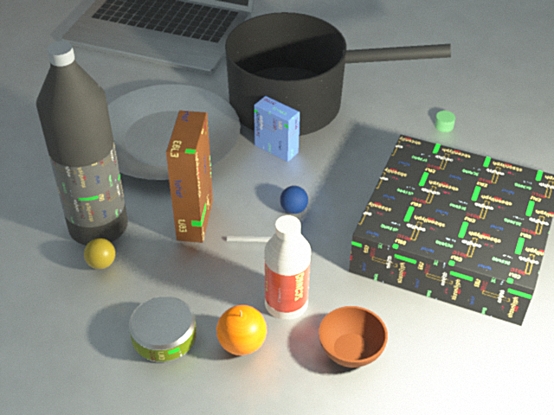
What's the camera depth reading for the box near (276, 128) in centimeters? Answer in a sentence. It's roughly 128 centimeters from the lens.
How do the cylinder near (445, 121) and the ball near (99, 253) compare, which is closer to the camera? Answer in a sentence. I'd say the ball.
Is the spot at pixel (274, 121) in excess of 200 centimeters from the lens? No
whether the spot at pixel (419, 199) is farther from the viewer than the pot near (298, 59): No
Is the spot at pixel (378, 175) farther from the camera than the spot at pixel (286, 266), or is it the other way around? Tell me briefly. The spot at pixel (378, 175), by depth.
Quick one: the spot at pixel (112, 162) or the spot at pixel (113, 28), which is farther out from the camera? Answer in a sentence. It would be the spot at pixel (113, 28).
